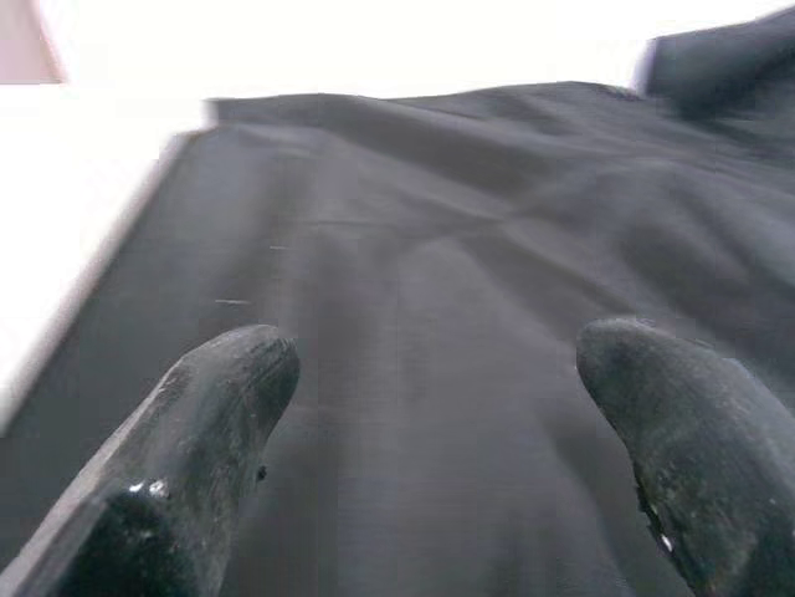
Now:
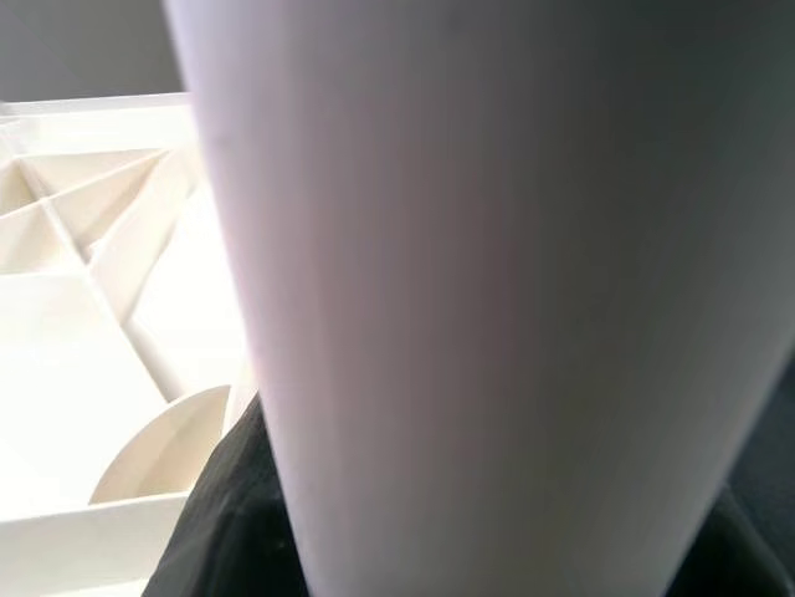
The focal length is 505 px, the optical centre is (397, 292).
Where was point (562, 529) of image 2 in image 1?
out of view
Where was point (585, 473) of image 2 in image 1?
out of view
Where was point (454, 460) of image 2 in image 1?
out of view
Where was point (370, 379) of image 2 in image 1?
out of view
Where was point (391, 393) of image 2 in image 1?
out of view
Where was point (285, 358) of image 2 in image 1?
out of view
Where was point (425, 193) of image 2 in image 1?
out of view
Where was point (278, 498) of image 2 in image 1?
out of view
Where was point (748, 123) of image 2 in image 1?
out of view
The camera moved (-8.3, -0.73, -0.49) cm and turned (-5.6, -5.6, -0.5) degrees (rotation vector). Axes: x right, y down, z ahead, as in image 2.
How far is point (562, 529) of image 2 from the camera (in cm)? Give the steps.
Match in image 1: out of view, so can't triangulate
Estimated depth ≈ 6.5 cm
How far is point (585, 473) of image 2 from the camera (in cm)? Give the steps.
Match in image 1: out of view, so can't triangulate
Estimated depth ≈ 6.1 cm
